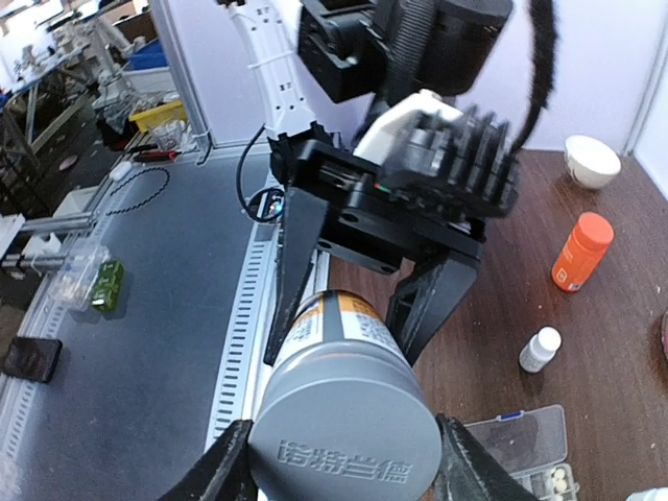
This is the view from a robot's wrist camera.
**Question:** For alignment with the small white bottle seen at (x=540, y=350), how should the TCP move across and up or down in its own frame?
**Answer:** Right by 21.6 centimeters / down by 14.7 centimeters.

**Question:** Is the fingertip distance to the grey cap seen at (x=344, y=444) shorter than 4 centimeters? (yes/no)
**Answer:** Yes.

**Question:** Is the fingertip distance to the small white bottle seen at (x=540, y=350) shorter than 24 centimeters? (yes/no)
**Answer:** No.

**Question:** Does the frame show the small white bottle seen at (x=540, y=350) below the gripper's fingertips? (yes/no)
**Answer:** No.

